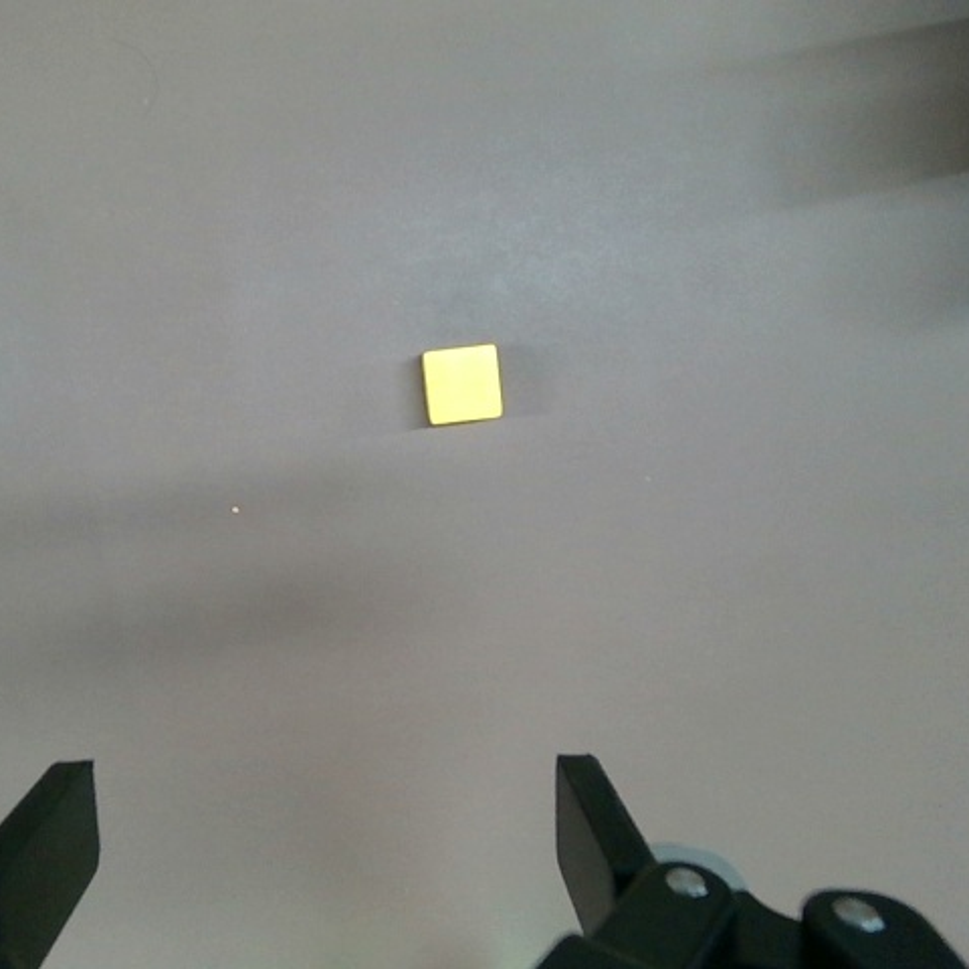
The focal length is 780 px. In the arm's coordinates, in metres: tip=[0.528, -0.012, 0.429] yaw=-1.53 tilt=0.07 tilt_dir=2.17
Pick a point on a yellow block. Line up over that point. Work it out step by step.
Yellow block: pixel (461, 374)
Where the gripper would land: (390, 480)
Error right in the picture ≈ 0.050 m
Error up in the picture ≈ 0.079 m
Picture right, in the arm's axes = (cos(yaw), sin(yaw)) = (cos(-1.53), sin(-1.53)) = (0.041, -0.999)
Picture up, in the arm's axes = (-sin(yaw), cos(yaw)) = (0.999, 0.041)
Move = error right · picture right + error up · picture up = 0.050 · (0.041, -0.999) + 0.079 · (0.999, 0.041) = (0.081, -0.047) m
New position = tip + move = (0.528, -0.012) + (0.081, -0.047) = (0.609, -0.059) m
Length of the move = √(0.081² + (-0.047)²) = 0.094 m
Lined up before moving (within 0.02 m)? 0.094 ≥ 0.02, so no
